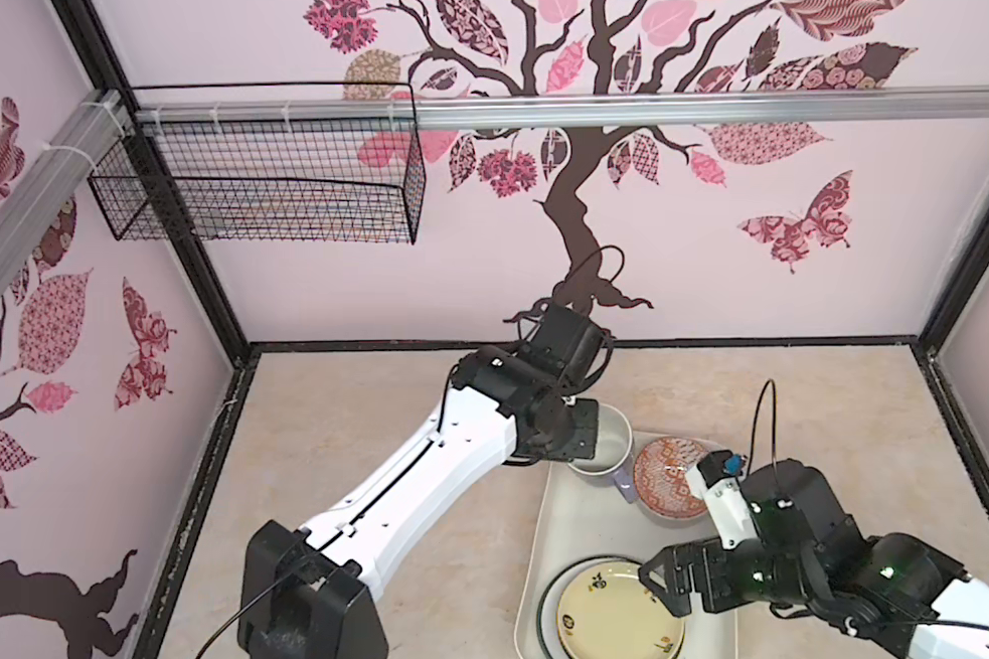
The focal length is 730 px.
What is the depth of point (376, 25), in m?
0.87
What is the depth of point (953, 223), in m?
1.14
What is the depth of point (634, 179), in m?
1.05
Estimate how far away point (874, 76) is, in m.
0.94
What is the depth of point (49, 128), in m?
0.82
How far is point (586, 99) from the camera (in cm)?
95.7
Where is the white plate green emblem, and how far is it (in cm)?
(550, 598), 91.7 cm
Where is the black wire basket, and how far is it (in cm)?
(161, 182), 98.3 cm
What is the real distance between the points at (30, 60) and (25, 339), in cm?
32.2
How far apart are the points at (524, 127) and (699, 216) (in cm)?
29.9
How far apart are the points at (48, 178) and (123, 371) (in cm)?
27.1
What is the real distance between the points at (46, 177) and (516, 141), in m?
0.55
